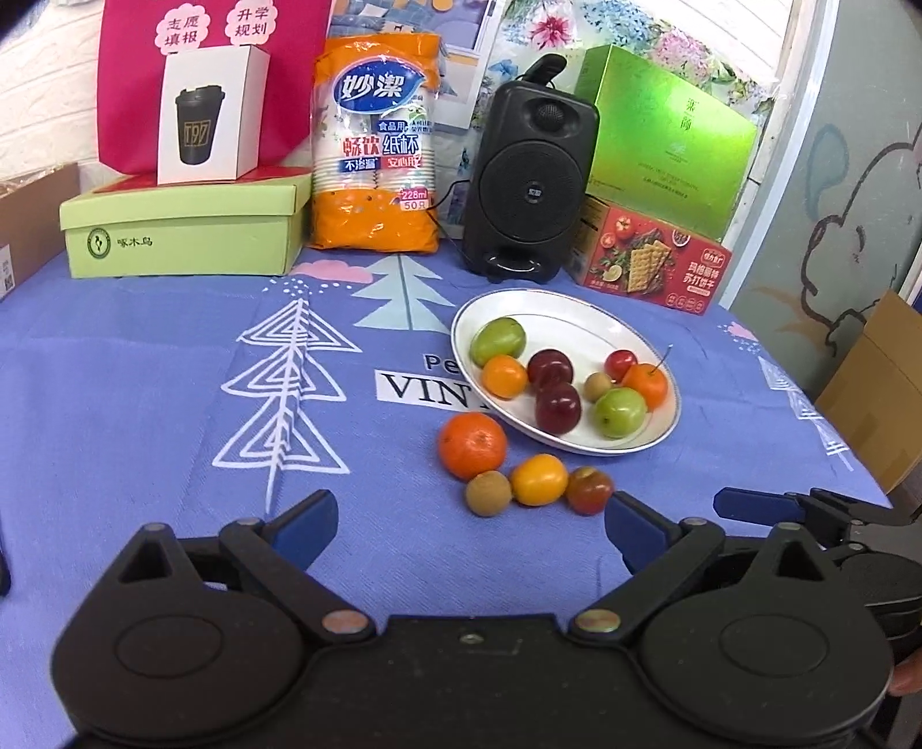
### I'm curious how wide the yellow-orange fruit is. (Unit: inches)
1.4 inches

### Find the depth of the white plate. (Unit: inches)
16.2 inches

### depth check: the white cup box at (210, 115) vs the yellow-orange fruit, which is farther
the white cup box

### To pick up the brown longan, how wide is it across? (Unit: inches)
1.1 inches

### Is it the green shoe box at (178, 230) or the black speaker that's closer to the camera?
the green shoe box

